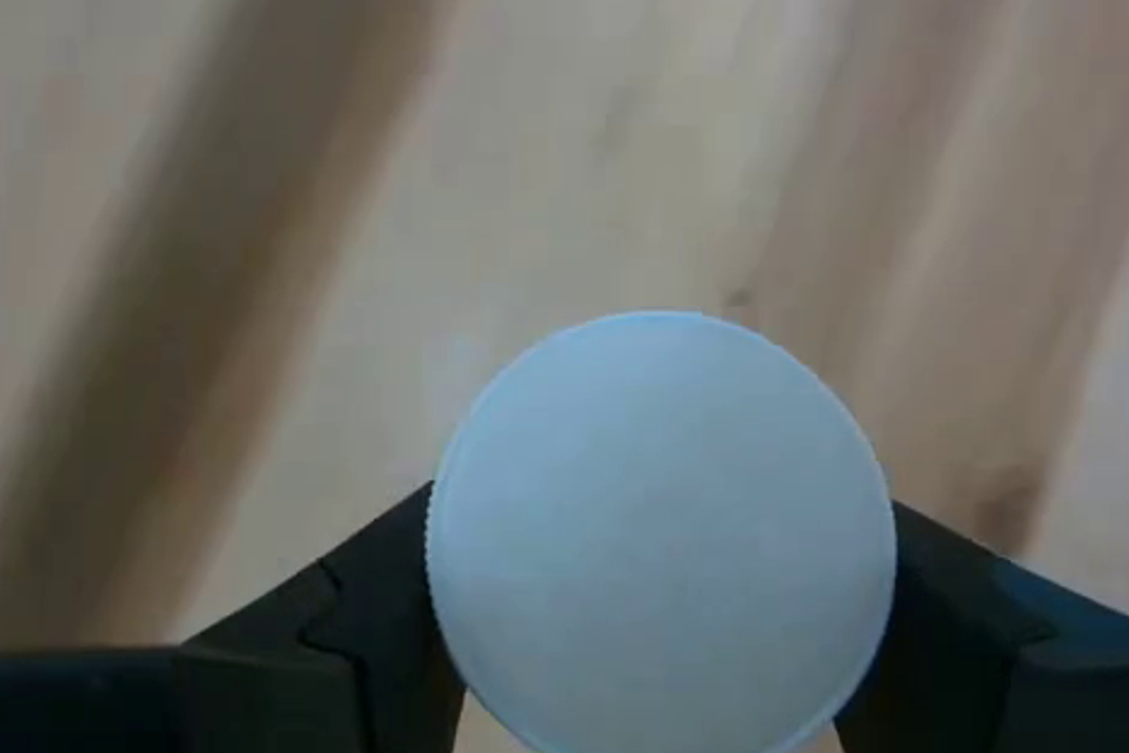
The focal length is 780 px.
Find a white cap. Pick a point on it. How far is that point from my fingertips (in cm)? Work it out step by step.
Where the fingertips would meet: pixel (628, 499), depth ≈ 11.0 cm
White cap: pixel (662, 532), depth ≈ 7.3 cm
Ahead = object depth − fingertip depth = 7.3 − 11.0 = -3.7 cm
Right of the fingertips ≈ 0.0 cm
Down from the fingertips ≈ -0.3 cm
Total distance = √(ahead² + right² + down²) = √((-3.7)² + 0.0² + (-0.3)²) = 3.7 cm
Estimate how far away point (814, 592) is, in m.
0.07
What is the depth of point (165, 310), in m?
0.20
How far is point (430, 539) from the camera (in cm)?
7.5
